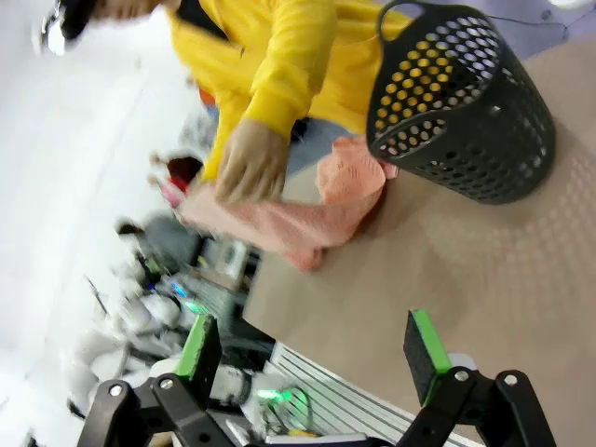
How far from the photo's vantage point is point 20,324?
3.183 metres

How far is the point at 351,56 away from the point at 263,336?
1.966 meters

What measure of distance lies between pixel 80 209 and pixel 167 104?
1.809 meters

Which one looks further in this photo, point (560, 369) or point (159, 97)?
point (159, 97)

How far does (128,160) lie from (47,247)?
1.560m

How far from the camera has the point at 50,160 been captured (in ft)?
11.272

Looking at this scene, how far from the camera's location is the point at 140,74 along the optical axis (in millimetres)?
3928

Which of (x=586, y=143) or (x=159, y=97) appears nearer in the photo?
(x=586, y=143)

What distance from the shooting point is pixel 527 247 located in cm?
37.8

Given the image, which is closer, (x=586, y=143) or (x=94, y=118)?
(x=586, y=143)

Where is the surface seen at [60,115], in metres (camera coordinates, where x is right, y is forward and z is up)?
(-3.133, 3.468, 1.512)

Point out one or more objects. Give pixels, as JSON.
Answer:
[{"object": "black basket", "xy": [461, 101]}, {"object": "towel", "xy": [298, 219]}]

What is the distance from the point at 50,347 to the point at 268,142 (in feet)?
15.158

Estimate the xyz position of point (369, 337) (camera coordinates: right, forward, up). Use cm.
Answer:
(13.0, 60.3, -20.1)

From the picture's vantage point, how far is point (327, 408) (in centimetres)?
83.3

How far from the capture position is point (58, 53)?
3371 millimetres

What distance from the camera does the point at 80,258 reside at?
3629mm

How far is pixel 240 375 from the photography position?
101.5cm
